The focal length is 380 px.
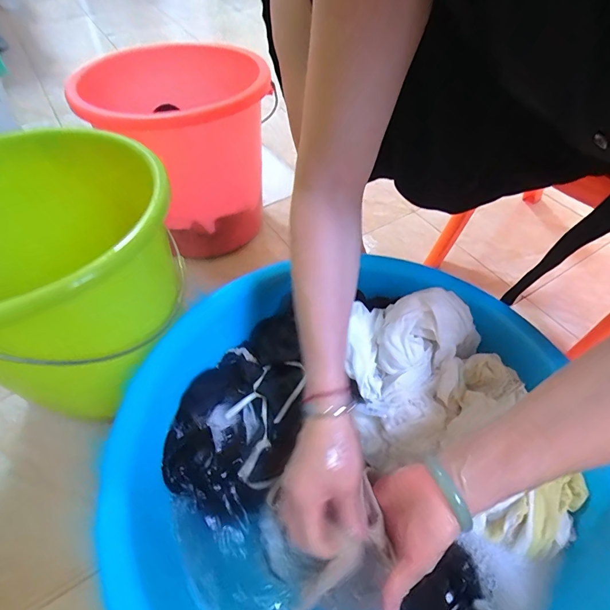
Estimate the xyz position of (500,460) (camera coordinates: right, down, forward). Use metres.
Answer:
(0.158, 0.126, 0.305)

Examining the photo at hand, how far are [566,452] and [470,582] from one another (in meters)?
0.19

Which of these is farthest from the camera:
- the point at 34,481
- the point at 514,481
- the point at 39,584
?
the point at 34,481

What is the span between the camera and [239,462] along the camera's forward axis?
43.2 centimetres

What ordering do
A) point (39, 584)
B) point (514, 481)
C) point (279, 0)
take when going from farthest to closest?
point (39, 584) → point (279, 0) → point (514, 481)

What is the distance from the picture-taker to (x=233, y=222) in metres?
0.71

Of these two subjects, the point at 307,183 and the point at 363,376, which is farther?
the point at 363,376

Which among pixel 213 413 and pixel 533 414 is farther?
pixel 213 413

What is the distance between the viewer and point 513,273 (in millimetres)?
727

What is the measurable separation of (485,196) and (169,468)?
0.54 meters

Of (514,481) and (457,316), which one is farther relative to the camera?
(457,316)

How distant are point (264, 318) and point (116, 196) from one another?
0.35 m

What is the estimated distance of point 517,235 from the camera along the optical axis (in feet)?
2.79

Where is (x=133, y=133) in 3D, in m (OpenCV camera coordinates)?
(-0.231, -0.231, 0.508)

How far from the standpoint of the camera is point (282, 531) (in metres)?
0.41

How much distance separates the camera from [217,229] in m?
0.70

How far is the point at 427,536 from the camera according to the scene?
0.33m

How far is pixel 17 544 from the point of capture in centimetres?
45.4

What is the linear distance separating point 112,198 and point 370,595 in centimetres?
66.9

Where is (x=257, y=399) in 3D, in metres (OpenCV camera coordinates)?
(-0.058, 0.115, 0.457)

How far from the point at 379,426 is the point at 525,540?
6.71 inches

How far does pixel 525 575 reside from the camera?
1.181 ft

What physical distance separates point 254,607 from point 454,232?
63.7 centimetres
